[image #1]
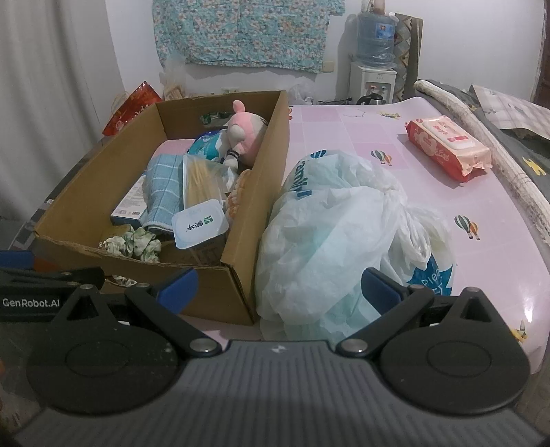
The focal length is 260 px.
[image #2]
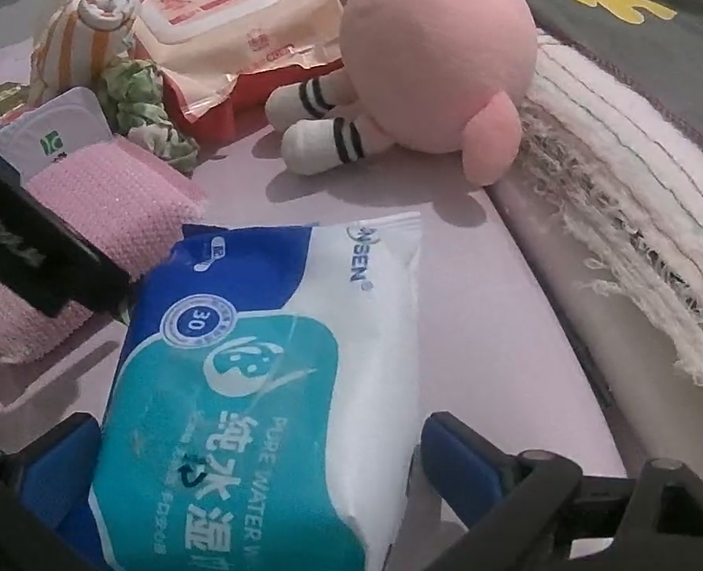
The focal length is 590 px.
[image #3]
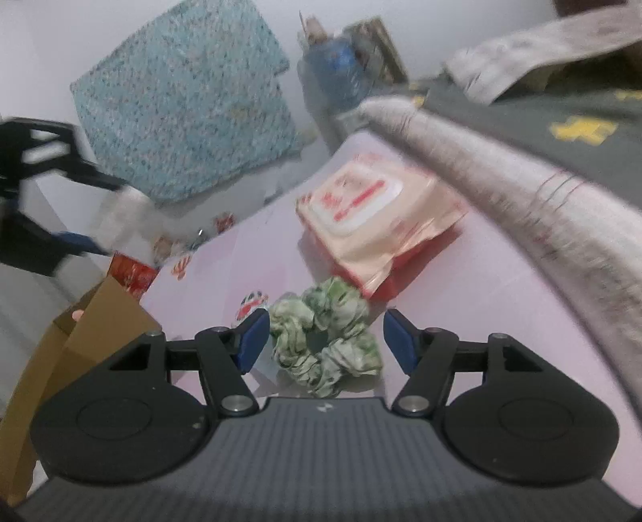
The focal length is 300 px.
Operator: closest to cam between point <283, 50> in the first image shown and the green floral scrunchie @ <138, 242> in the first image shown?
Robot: the green floral scrunchie @ <138, 242> in the first image shown
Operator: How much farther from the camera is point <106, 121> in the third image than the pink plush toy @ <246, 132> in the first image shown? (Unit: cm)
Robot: 87.5 centimetres
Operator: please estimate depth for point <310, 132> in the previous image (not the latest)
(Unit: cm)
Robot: 26.0 centimetres
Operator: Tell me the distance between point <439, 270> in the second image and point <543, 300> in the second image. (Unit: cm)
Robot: 4.3 centimetres
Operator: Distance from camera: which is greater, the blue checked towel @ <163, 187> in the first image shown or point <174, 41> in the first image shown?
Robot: point <174, 41> in the first image shown
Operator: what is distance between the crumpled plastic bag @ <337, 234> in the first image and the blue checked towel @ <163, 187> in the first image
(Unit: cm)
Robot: 28.5 centimetres
